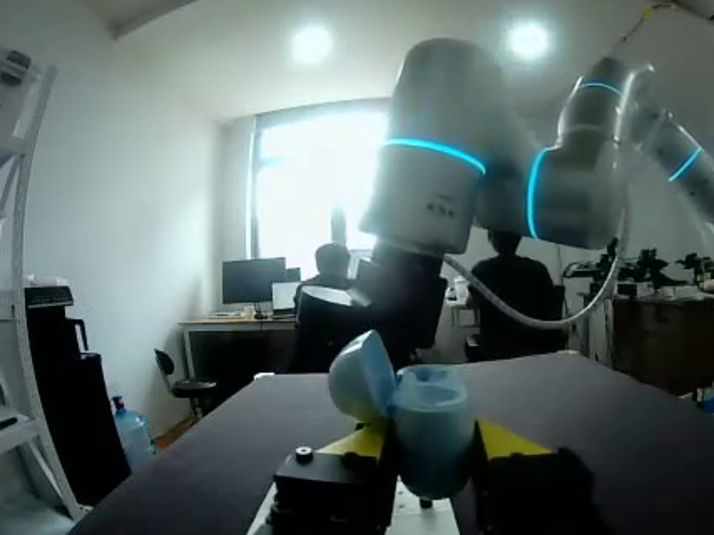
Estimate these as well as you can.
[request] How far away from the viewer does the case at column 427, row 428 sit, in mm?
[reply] 98 mm.
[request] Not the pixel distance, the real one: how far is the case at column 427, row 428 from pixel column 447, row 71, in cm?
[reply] 26.5 cm.
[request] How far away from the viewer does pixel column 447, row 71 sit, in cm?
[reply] 25.0 cm.
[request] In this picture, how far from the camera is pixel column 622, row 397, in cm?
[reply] 35.7 cm.
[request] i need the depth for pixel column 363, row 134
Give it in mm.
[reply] 2887 mm.
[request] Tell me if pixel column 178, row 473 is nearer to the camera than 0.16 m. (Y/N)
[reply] N.
